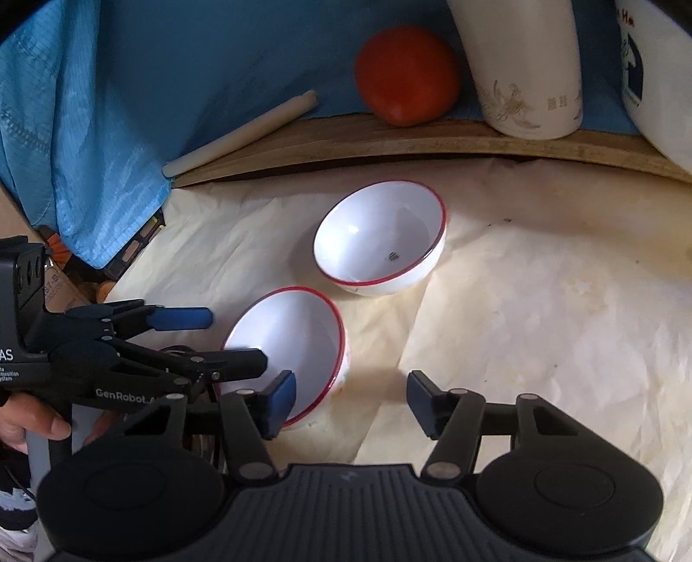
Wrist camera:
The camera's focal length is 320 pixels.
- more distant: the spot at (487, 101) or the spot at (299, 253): the spot at (299, 253)
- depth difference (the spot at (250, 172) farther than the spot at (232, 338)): 15 cm
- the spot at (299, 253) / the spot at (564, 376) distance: 22 cm
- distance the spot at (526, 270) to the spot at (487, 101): 10 cm
